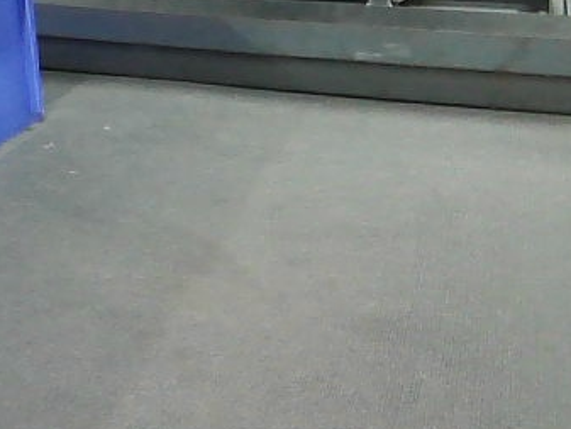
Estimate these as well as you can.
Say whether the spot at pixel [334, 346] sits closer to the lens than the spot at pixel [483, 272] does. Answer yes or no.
Yes

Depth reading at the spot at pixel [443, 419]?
The estimated depth of the spot at pixel [443, 419] from the camera is 45.8 cm.

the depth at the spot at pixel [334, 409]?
The distance from the camera to the spot at pixel [334, 409] is 46.3 cm.

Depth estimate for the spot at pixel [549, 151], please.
Measured from the camera, the spot at pixel [549, 151] is 81.8 cm away.

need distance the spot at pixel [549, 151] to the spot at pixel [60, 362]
In the real scene, the spot at pixel [549, 151] and the spot at pixel [60, 362] are separated by 52.3 cm, point to point.

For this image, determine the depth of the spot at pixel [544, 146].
The camera is separated from the spot at pixel [544, 146] by 82.7 cm.

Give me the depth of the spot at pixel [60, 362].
As far as I can tell, the spot at pixel [60, 362] is 49.5 cm from the camera.

